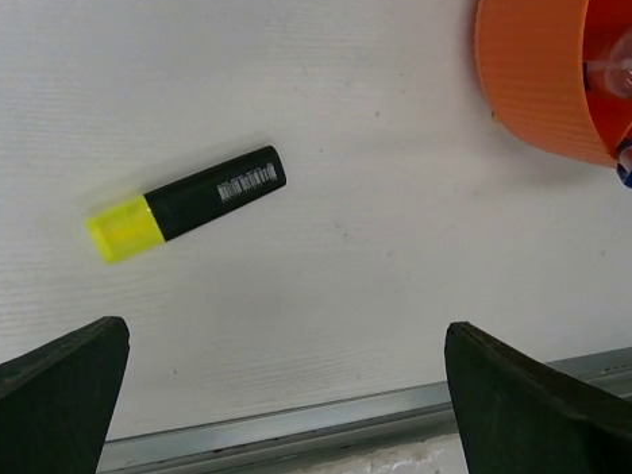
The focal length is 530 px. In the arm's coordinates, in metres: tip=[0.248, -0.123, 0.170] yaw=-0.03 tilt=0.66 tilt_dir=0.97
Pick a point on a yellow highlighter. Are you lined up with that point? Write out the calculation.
Yellow highlighter: at (153, 219)
Spot straight below the gripper: (187, 218)
Error right in the image ≈ -0.017 m
Error up in the image ≈ 0.000 m
Image right, in the arm's axes = (cos(yaw), sin(yaw)) = (cos(-0.03), sin(-0.03)) = (1.000, -0.030)
Image up, in the arm's axes = (-sin(yaw), cos(yaw)) = (0.030, 1.000)
Move = error right × image right + error up × image up = -0.017 × (1.000, -0.030) + 0.000 × (0.030, 1.000) = (-0.017, 0.001) m
Target = tip + move = (0.248, -0.123) + (-0.017, 0.001) = (0.231, -0.122) m
Distance to move = √((-0.017)² + 0.001²) = 0.017 m
Lined up (within 0.02 m)? 0.017 < 0.02, so yes
